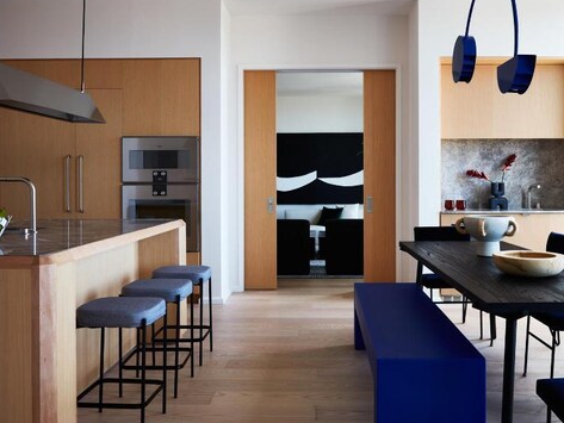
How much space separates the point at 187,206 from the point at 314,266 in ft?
9.37

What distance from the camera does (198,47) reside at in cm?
514

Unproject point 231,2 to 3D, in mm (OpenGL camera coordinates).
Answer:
(-483, 2021, -5281)

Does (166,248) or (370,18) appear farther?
(370,18)

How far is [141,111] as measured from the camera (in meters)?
5.22

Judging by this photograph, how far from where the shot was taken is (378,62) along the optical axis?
561 centimetres

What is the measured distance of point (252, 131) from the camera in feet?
19.1

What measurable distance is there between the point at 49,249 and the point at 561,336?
3595 mm

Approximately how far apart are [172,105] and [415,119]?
2.32m

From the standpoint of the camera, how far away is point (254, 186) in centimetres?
586

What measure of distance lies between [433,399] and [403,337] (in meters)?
0.32

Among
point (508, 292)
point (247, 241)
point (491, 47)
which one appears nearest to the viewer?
point (508, 292)

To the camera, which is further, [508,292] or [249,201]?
[249,201]

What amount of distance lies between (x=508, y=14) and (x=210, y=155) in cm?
311

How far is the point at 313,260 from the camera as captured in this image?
26.4ft

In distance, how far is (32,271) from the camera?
2101mm

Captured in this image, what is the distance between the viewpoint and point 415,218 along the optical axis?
523 cm

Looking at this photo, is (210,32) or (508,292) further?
(210,32)

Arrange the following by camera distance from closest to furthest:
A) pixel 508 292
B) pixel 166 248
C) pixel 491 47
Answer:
1. pixel 508 292
2. pixel 166 248
3. pixel 491 47

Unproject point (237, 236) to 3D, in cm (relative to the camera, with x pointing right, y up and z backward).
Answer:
(-46, -26, -580)

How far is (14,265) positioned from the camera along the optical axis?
6.92ft

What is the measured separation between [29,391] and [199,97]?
11.5 ft

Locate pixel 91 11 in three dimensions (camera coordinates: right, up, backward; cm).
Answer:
(-179, 189, -523)
